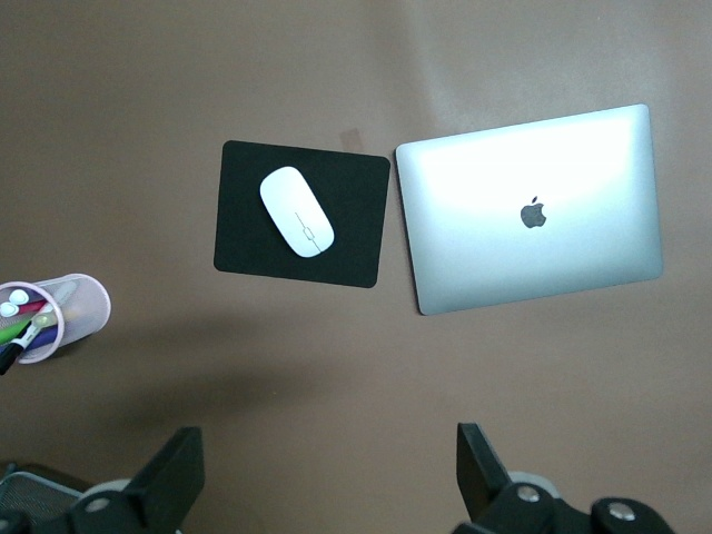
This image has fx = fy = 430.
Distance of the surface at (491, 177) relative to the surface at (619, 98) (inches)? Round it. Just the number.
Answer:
7
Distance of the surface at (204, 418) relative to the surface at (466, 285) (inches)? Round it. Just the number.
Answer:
15
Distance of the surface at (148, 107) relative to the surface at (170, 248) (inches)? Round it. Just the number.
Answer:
7
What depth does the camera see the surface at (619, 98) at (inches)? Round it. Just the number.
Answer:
20
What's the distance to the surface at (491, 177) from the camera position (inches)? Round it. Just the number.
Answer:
20
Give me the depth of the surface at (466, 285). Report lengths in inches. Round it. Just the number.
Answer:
21
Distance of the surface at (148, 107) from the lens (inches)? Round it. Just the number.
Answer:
20
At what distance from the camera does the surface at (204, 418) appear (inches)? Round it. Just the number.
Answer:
22
